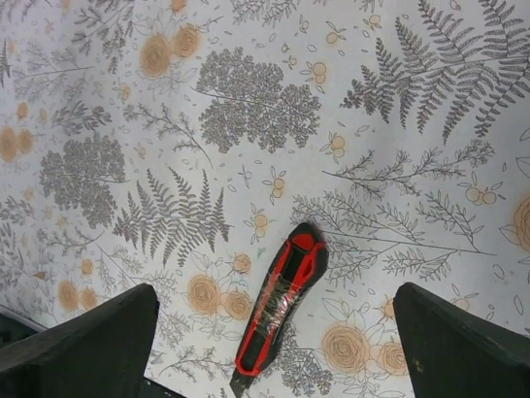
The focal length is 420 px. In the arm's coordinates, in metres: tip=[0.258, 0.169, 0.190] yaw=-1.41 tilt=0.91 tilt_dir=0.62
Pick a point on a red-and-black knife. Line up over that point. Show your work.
Red-and-black knife: pixel (298, 267)
Spot straight below the gripper: (403, 242)
Offset right in the picture: about -0.078 m
Offset up in the picture: about -0.022 m
Picture right, in the arm's axes = (cos(yaw), sin(yaw)) = (cos(-1.41), sin(-1.41)) = (0.160, -0.987)
Picture up, in the arm's axes = (-sin(yaw), cos(yaw)) = (0.987, 0.160)
Move = offset right * picture right + offset up * picture up = -0.078 * (0.160, -0.987) + (-0.022) * (0.987, 0.160) = (-0.034, 0.073) m
New position = tip + move = (0.258, 0.169) + (-0.034, 0.073) = (0.224, 0.242) m
Length of the move = sqrt((-0.034)^2 + 0.073^2) = 0.081 m
Lined up to begin with (within 0.02 m)? 0.081 >= 0.02, so no
